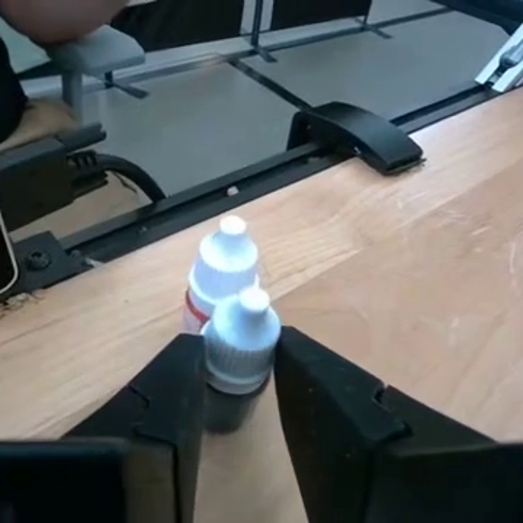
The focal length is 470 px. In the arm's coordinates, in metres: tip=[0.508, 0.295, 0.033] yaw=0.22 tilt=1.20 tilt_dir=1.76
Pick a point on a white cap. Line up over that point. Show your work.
White cap: at (241, 331)
Spot straight below the gripper: (239, 342)
Gap right in the image: about -0.001 m
Gap up in the image: about -0.006 m, ignoring height (the point only appears above the landing spot because of the viewpoint)
Image right, in the arm's axes = (cos(yaw), sin(yaw)) = (cos(0.22), sin(0.22)) = (0.976, 0.218)
Image up, in the arm's axes = (-sin(yaw), cos(yaw)) = (-0.218, 0.976)
Move = gap right * image right + gap up * image up = -0.001 * (0.976, 0.218) + (-0.006) * (-0.218, 0.976) = (0.000, -0.006) m
Target = tip + move = (0.508, 0.295) + (0.000, -0.006) = (0.508, 0.289) m
Distance to move = sqrt(0.000^2 + (-0.006)^2) = 0.006 m
Lined up already (within 0.02 m)? 0.006 < 0.02, so yes
